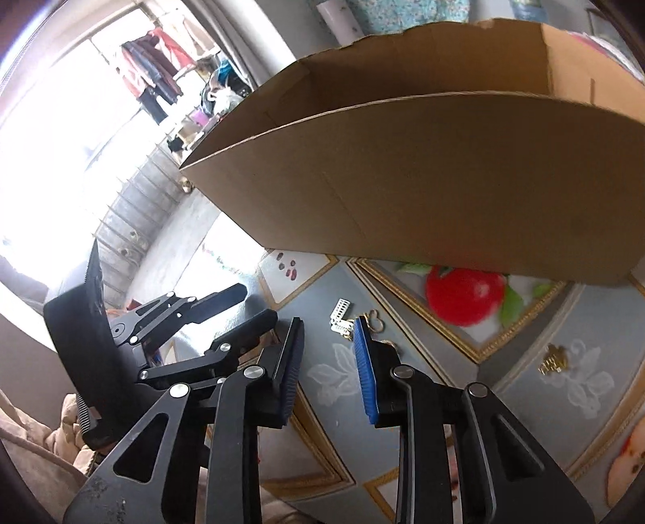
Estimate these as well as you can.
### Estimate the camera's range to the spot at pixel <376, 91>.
21.6 cm

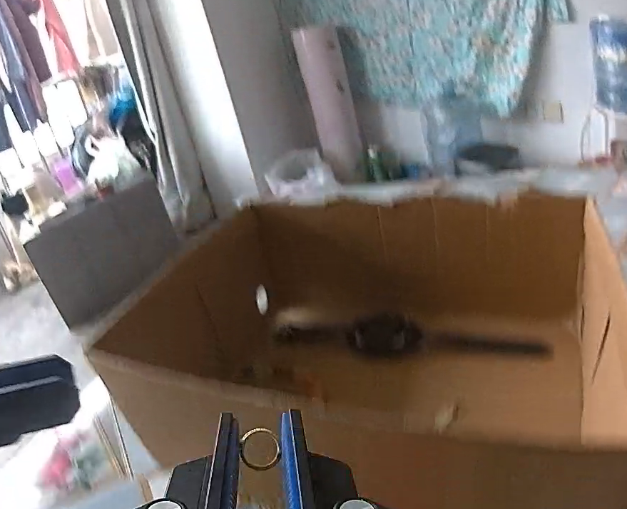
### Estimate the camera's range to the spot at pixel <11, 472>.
29.1 cm

